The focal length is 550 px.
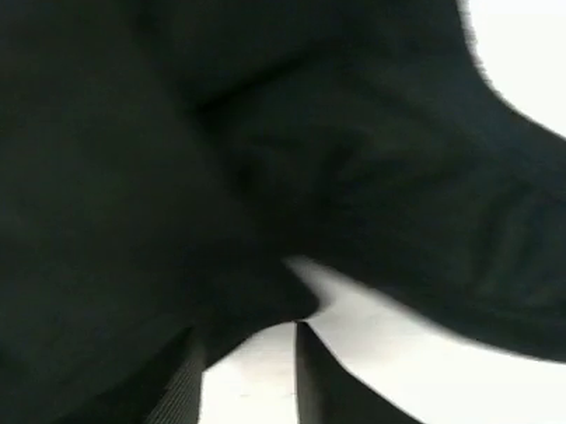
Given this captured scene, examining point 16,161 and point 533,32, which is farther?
point 16,161

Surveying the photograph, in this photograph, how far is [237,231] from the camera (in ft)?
0.523

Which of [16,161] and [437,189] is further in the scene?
[16,161]

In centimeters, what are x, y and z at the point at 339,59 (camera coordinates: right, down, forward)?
(1.5, -3.9, 14.8)

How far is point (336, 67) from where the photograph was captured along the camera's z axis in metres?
0.149

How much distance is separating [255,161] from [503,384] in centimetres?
9.5

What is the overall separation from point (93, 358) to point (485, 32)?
153mm

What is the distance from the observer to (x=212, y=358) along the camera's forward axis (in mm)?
175

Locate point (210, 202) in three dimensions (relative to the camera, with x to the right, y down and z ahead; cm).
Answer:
(-2.1, -0.3, 15.9)

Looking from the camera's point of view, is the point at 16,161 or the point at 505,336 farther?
the point at 16,161

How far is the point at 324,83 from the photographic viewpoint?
14.9 cm

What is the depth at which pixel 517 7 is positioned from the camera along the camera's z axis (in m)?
0.145

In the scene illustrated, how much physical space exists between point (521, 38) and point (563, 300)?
6.8 cm

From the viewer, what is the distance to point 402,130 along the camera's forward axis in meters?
0.145

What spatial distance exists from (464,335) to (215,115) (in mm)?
93

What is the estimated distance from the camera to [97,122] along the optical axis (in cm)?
16.3

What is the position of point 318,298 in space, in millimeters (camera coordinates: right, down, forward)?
(11, 26, 166)

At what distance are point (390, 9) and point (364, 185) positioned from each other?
4.4cm

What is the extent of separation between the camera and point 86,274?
17.4 cm

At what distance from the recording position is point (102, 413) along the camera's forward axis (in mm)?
85

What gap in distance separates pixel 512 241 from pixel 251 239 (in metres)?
0.070
